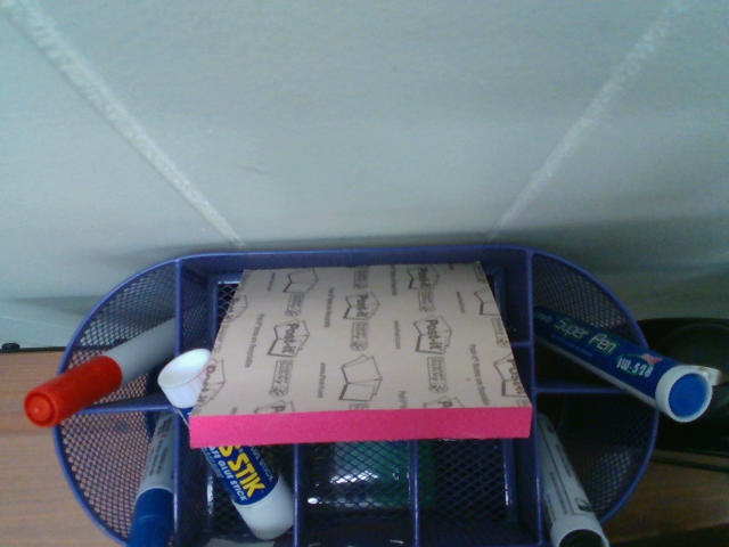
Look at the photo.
### Please identify which of pixel x=648, y=504 and pixel x=111, y=377 is nearest the camera.
Pixel x=111, y=377

### Please identify which of pixel x=193, y=268 and pixel x=43, y=497 is nearest the camera.
Pixel x=193, y=268

### Please identify which of the glue stick seen at x=235, y=466 and pixel x=662, y=527 is nearest the camera.
The glue stick seen at x=235, y=466

### Report the depth value at pixel x=267, y=242. No need to be exact.
Roughly 265 mm

### Distance of pixel x=630, y=450 from the lens? No need to be exact.
Roughly 264 mm

### How far is the glue stick seen at x=235, y=466 away from pixel x=630, y=450? No need to be exact.
Roughly 147 mm

### What's the straight distance from pixel x=43, y=497 over to pixel x=193, y=268? No need to be exact.
Roughly 157 mm

